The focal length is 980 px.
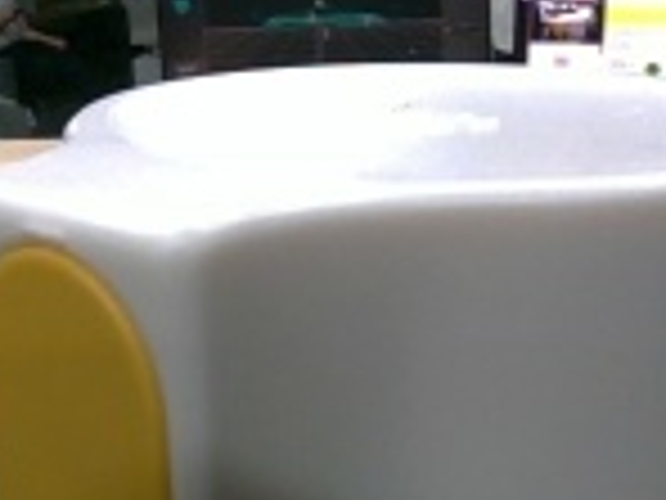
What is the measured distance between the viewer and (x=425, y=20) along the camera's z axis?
5.945 ft

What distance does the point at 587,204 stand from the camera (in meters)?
0.057

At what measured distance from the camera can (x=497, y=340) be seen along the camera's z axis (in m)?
0.058

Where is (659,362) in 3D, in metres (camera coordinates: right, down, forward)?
(0.020, 0.007, 0.060)

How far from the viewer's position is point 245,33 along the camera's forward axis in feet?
5.876

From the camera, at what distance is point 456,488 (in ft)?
0.195

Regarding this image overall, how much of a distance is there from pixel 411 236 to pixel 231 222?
10mm

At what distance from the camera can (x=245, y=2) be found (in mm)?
1779

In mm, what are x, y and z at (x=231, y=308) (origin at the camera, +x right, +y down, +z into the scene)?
(-6, 3, 56)

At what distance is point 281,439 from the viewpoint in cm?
5.8

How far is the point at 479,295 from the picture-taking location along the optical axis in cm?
5.7

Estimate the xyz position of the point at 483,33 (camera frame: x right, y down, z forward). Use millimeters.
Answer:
(280, -402, 1829)

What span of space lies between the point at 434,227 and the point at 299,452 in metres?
0.016

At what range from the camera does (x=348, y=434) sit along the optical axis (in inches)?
2.29
